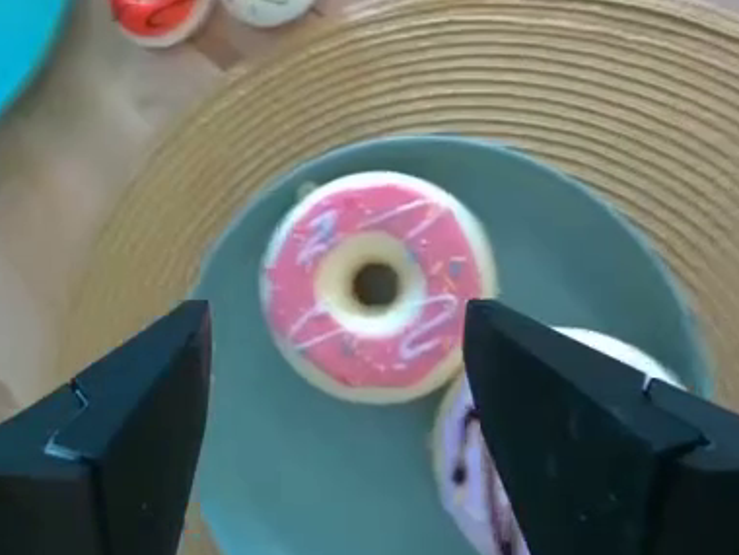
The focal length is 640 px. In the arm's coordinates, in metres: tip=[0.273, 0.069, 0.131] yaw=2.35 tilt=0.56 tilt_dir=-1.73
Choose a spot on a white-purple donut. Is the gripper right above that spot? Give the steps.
White-purple donut: pixel (473, 462)
Going straight down, the gripper lands at: (436, 307)
Offset right in the picture ~ 0.012 m
Offset up in the picture ~ -0.049 m
Picture right, in the arm's axes = (cos(yaw), sin(yaw)) = (cos(2.35), sin(2.35)) = (-0.703, 0.711)
Picture up, in the arm's axes = (-sin(yaw), cos(yaw)) = (-0.711, -0.703)
Move = offset right * picture right + offset up * picture up = 0.012 * (-0.703, 0.711) + (-0.049) * (-0.711, -0.703) = (0.026, 0.043) m
Target = tip + move = (0.273, 0.069) + (0.026, 0.043) = (0.299, 0.112) m
Length of the move = sqrt(0.026**2 + 0.043**2) = 0.050 m
Lined up (within 0.02 m)? 0.050 >= 0.02, so no
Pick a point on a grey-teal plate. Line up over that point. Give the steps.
Grey-teal plate: pixel (253, 503)
Going straight down, the gripper lands at: (436, 307)
Offset right in the picture ~ -0.077 m
Offset up in the picture ~ -0.080 m
Picture right, in the arm's axes = (cos(yaw), sin(yaw)) = (cos(2.35), sin(2.35)) = (-0.703, 0.711)
Picture up, in the arm's axes = (-sin(yaw), cos(yaw)) = (-0.711, -0.703)
Move = offset right * picture right + offset up * picture up = -0.077 * (-0.703, 0.711) + (-0.080) * (-0.711, -0.703) = (0.111, 0.001) m
Target = tip + move = (0.273, 0.069) + (0.111, 0.001) = (0.384, 0.070) m
Length of the move = sqrt(0.111**2 + 0.001**2) = 0.111 m
Lined up already (within 0.02 m)? 0.111 >= 0.02, so no
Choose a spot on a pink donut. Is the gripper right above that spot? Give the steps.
Pink donut: pixel (374, 285)
Going straight down, the gripper lands at: (436, 307)
Offset right in the picture ~ -0.023 m
Offset up in the picture ~ 0.008 m
Picture right, in the arm's axes = (cos(yaw), sin(yaw)) = (cos(2.35), sin(2.35)) = (-0.703, 0.711)
Picture up, in the arm's axes = (-sin(yaw), cos(yaw)) = (-0.711, -0.703)
Move = offset right * picture right + offset up * picture up = -0.023 * (-0.703, 0.711) + 0.008 * (-0.711, -0.703) = (0.010, -0.022) m
Target = tip + move = (0.273, 0.069) + (0.010, -0.022) = (0.283, 0.047) m
Length of the move = sqrt(0.010**2 + (-0.022)**2) = 0.024 m
Lined up (within 0.02 m)? 0.024 >= 0.02, so no
